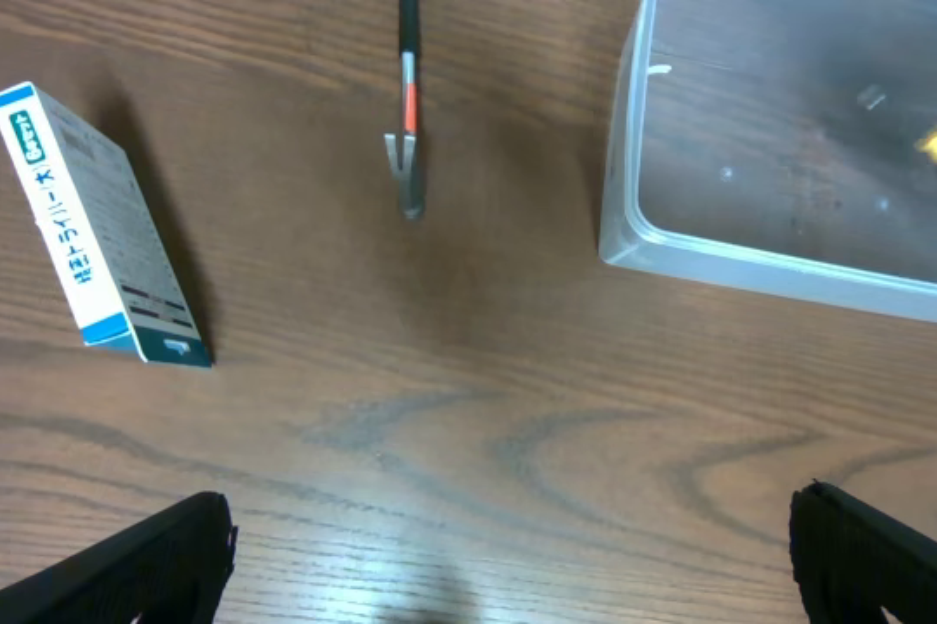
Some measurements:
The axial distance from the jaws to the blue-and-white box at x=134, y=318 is 0.162 metres.
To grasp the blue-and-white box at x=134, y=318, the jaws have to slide left.
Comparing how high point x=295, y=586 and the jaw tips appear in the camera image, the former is lower.
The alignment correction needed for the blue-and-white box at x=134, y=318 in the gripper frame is 0.177 metres to the left and 0.045 metres down.
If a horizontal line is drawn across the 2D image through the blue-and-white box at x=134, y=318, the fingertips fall below it.
